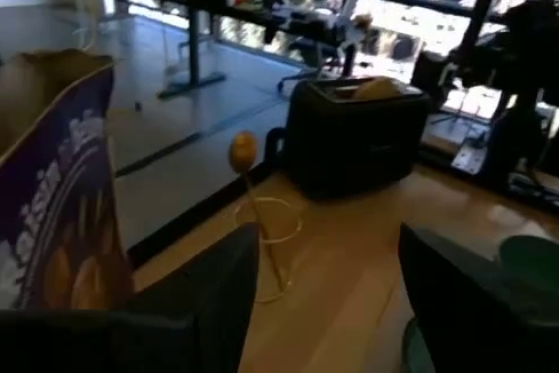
- How much does the wrist need to advance for the fingertips to be even with the box at (x=28, y=190)? A rough figure will do.
- 0.04 meters
- In a straight line, how far is the spoon at (x=244, y=152) from the fingertips? A rough figure will do.
- 0.35 meters
- Please report the left/right offset of the box at (x=28, y=190) from the gripper. A rough figure will do.
- Left: 0.12 meters
